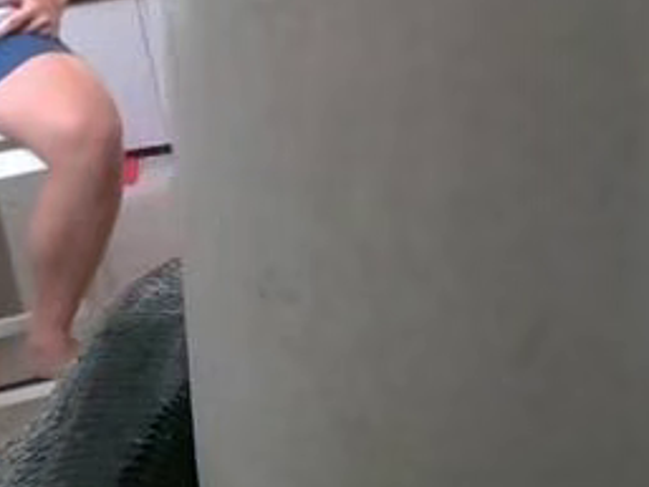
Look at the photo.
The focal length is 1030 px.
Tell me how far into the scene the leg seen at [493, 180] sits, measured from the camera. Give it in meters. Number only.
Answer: 0.052
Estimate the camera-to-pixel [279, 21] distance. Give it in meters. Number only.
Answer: 0.053
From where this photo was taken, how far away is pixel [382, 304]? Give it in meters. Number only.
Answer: 0.053
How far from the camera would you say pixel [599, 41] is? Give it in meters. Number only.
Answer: 0.051
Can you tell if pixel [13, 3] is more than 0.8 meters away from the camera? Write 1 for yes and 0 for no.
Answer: 1
